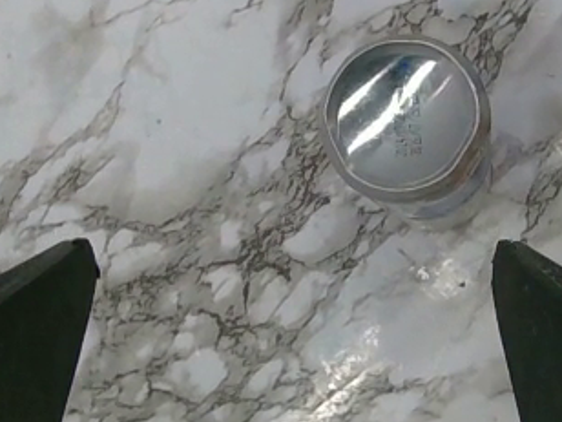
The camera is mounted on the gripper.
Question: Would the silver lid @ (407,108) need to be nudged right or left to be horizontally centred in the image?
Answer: Left

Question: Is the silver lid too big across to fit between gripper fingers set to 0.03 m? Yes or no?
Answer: Yes

